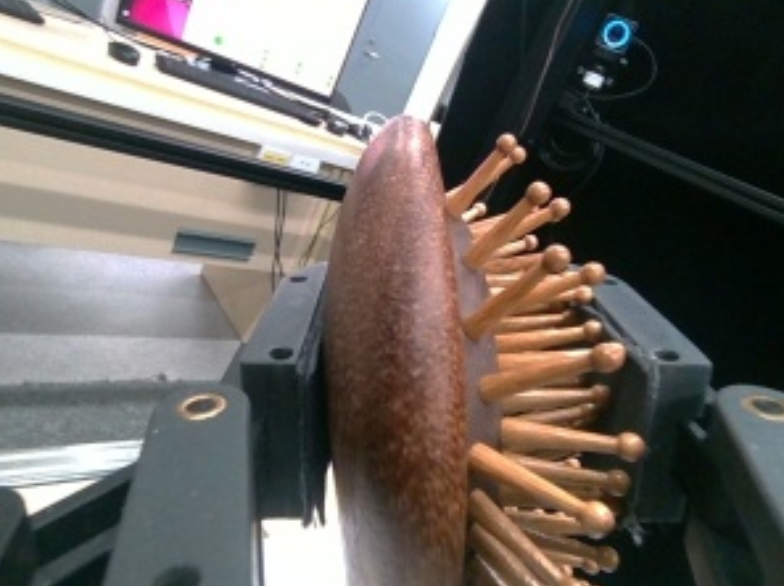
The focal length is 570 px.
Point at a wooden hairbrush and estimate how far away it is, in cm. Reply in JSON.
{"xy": [428, 489], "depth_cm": 6.6}
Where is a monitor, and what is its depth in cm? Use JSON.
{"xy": [262, 14], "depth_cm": 154.7}
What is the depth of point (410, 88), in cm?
486.5
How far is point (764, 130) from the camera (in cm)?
105.6
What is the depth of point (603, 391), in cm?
8.6
